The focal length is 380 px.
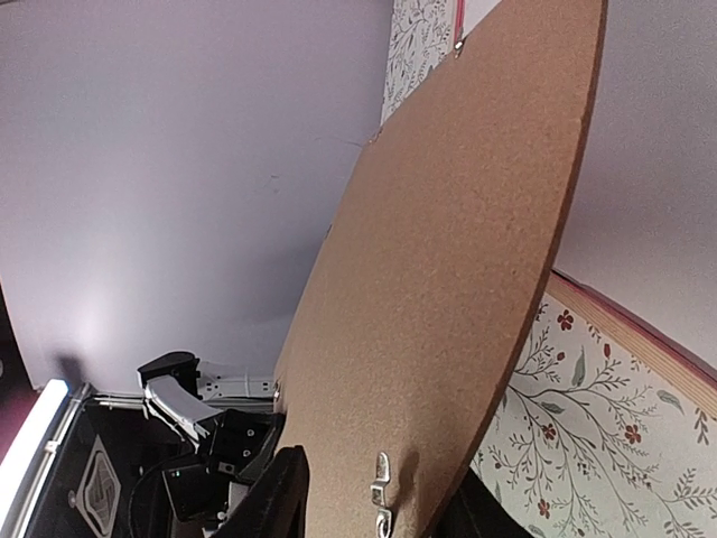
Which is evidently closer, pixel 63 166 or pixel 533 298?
pixel 533 298

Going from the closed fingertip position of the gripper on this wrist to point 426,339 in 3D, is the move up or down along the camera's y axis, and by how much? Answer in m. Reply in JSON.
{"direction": "up", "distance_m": 0.031}

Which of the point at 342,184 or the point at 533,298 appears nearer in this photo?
the point at 533,298

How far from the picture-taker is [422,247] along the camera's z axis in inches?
5.59

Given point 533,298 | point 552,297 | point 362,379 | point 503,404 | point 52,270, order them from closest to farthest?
point 533,298, point 362,379, point 552,297, point 503,404, point 52,270

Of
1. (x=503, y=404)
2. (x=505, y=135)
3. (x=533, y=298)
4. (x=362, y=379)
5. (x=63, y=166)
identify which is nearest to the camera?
(x=533, y=298)

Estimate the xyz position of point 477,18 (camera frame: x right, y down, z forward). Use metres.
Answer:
(0.133, -0.282, 0.357)

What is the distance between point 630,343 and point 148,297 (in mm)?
893

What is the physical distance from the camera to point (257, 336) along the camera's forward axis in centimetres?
89.4

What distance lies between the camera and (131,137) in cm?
66.7

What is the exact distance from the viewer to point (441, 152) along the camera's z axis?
15.6 centimetres

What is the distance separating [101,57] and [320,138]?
1.708ft

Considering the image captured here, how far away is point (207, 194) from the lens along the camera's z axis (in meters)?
0.755

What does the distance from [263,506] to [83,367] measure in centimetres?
104.0

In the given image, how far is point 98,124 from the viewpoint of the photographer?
0.635 metres

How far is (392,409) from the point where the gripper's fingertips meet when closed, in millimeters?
26

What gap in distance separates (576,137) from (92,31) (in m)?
0.908

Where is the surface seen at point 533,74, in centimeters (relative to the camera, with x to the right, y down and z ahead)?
(5.2, -5.8, 9.7)

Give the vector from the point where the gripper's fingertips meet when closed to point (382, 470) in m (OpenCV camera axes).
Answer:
(0.005, 0.010, 0.013)

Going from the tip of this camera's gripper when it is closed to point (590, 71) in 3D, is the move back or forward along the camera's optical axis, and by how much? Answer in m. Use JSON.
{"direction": "back", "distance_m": 0.023}

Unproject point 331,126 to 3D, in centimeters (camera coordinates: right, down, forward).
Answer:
(-6.3, -29.7, 76.8)

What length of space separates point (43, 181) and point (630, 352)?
1.015 metres

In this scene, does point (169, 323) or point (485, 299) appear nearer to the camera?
point (485, 299)

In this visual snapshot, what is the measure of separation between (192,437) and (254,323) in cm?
44.1

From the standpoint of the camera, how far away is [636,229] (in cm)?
20.3

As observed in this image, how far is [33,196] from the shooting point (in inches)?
24.99

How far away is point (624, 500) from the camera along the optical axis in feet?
0.607
